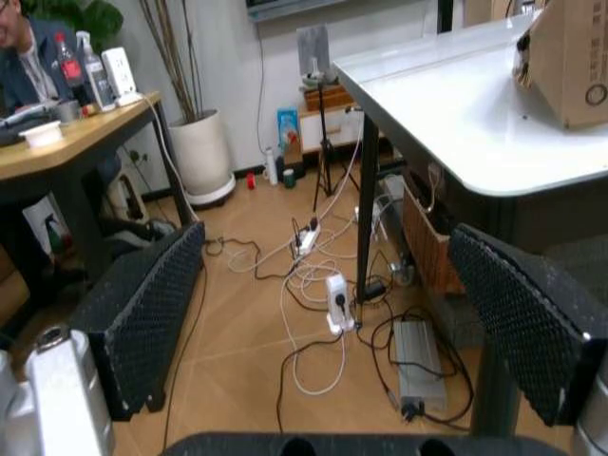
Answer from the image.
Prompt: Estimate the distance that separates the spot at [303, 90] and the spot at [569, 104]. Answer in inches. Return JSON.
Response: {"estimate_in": 86.5}

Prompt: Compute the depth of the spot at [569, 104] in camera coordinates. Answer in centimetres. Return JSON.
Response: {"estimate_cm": 24.3}

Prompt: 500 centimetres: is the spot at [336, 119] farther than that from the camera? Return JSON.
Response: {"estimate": false}

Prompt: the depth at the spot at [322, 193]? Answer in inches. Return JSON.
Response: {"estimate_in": 86.5}

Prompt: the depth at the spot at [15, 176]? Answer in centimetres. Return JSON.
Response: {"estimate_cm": 78.9}

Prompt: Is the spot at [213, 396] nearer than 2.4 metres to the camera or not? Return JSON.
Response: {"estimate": true}

